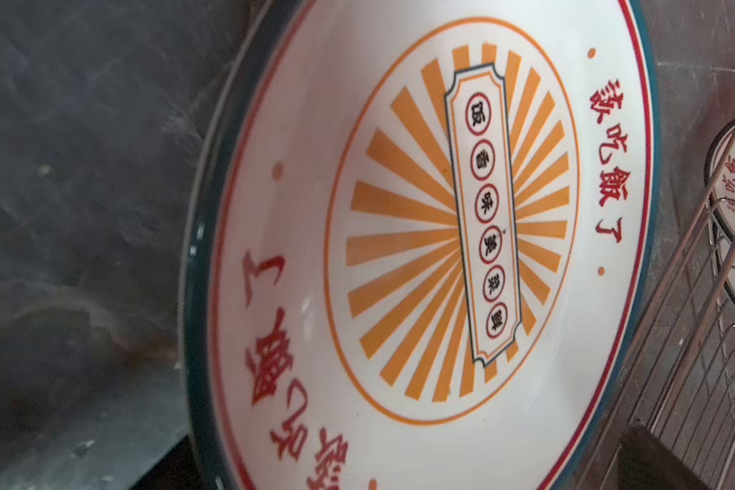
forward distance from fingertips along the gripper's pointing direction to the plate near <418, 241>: 2.2 in
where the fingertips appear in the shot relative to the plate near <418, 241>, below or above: below
